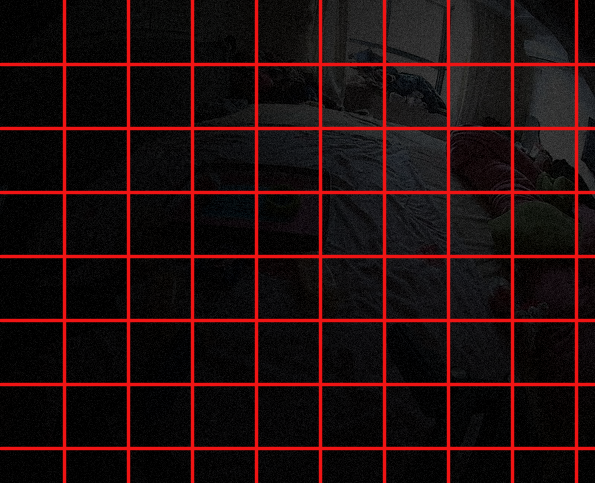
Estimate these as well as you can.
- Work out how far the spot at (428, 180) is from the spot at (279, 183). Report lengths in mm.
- 472 millimeters
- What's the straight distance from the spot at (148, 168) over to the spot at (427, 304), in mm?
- 742 millimeters
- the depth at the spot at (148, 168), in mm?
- 530 millimeters
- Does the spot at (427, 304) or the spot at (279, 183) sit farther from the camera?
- the spot at (279, 183)
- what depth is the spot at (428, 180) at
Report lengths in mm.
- 593 millimeters
